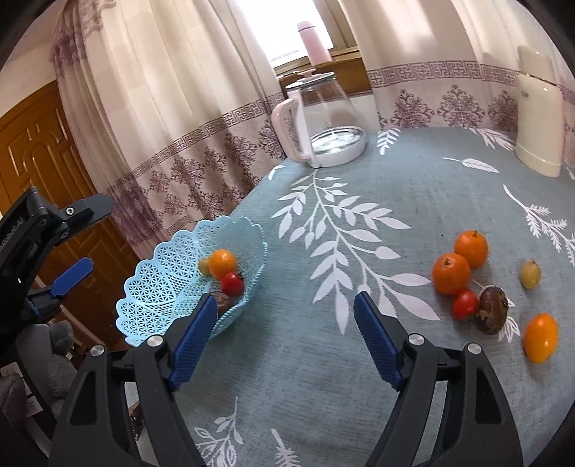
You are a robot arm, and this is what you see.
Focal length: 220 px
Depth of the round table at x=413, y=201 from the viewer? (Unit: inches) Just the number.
10.6
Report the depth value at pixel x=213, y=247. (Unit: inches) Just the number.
12.8
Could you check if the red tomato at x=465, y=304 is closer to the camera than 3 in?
no
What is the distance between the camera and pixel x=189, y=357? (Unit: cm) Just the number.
7.4
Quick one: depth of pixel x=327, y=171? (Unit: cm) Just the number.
42.5
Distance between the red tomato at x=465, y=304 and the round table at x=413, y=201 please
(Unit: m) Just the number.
0.177
